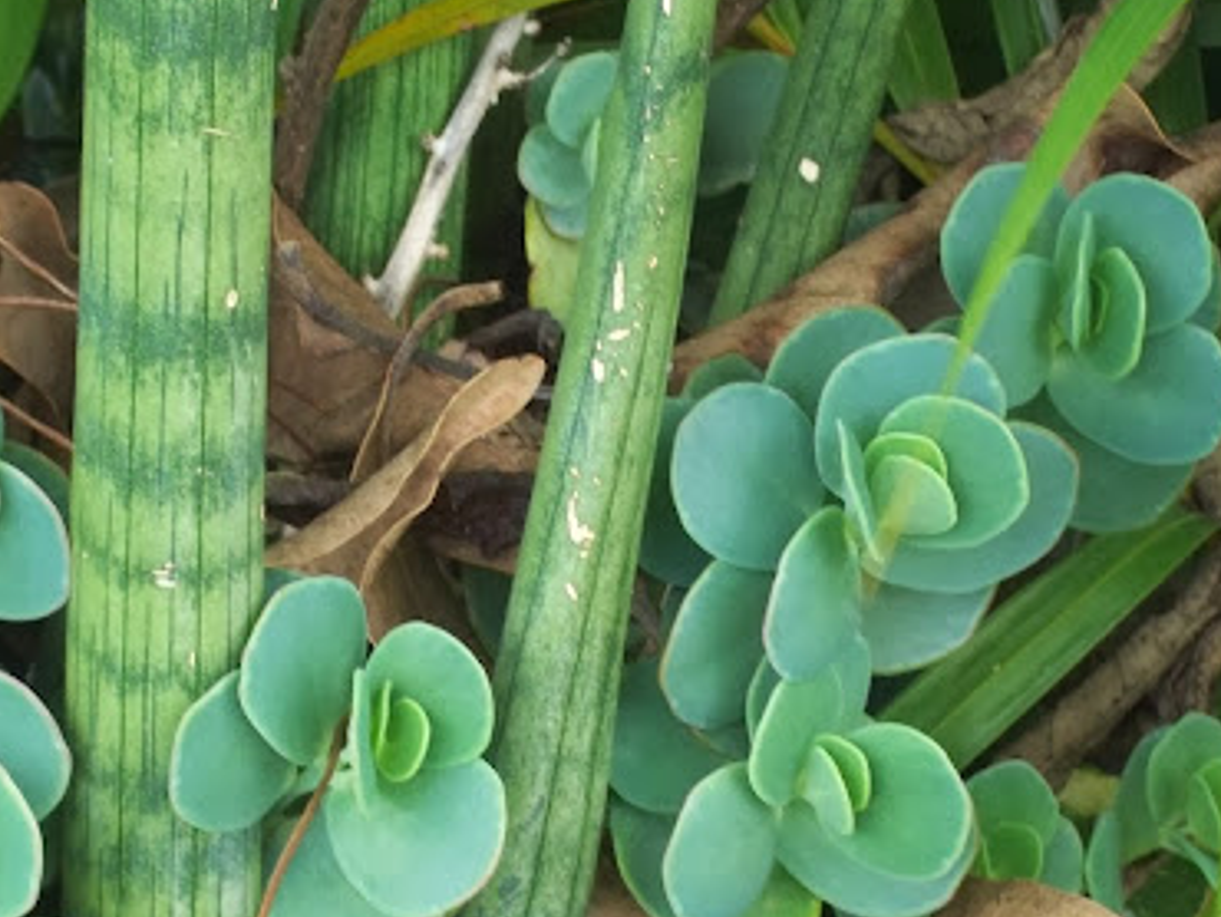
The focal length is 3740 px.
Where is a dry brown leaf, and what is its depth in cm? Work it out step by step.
Location: (407, 479)
Edges: (308, 572), (542, 361)
Apparent size = sqrt((542 - 308)**2 + (572 - 361)**2) = 315 px
True size ~ 4.9 cm
Depth = focal length * true size / apparent size = 3740 * 4.9 / 315 = 58.2 cm
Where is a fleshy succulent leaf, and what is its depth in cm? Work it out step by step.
Location: (305, 667)
Edges: (282, 757), (325, 578)
Apparent size = sqrt((325 - 282)**2 + (757 - 578)**2) = 184 px
True size ~ 2.7 cm
Depth = focal length * true size / apparent size = 3740 * 2.7 / 184 = 54.9 cm
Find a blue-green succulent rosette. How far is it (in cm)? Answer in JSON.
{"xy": [371, 799], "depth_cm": 54.1}
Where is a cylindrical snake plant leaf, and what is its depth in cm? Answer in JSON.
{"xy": [552, 648], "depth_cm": 55.9}
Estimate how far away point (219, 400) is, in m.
0.534
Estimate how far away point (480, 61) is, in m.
0.635
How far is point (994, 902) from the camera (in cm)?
59.5
